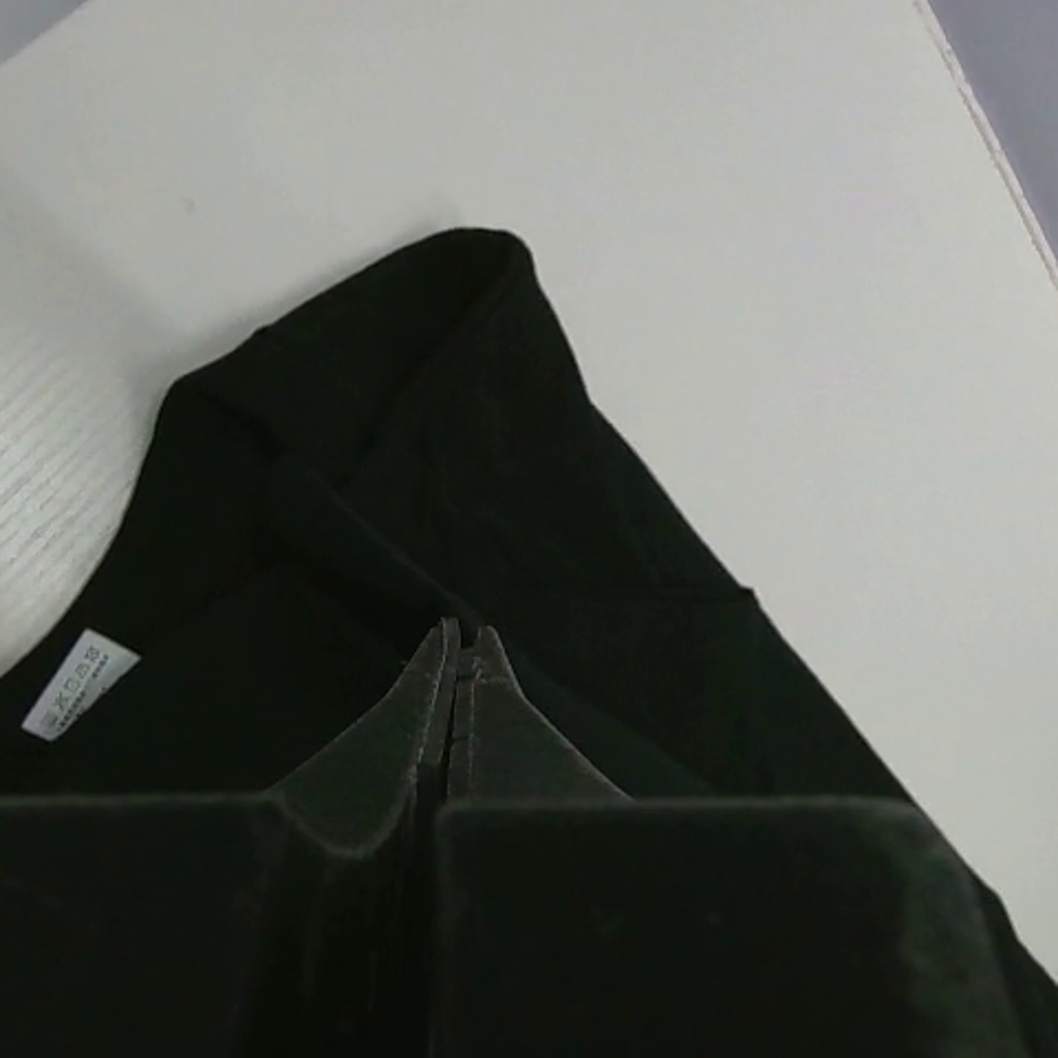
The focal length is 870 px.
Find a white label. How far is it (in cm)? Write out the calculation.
Pixel: (98, 662)
Endpoints: (46, 739), (113, 641)
Apparent size = sqrt((113 - 46)^2 + (739 - 641)^2) = 119 px
Physical size ≈ 2.6 cm
Distance = focal length * physical size / apparent size = 870 * 2.6 / 119 = 19.0 cm
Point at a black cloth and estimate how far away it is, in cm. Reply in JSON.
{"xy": [397, 461], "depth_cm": 24.4}
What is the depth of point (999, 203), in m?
0.455
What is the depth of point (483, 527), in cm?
25.8
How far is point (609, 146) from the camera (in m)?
0.300
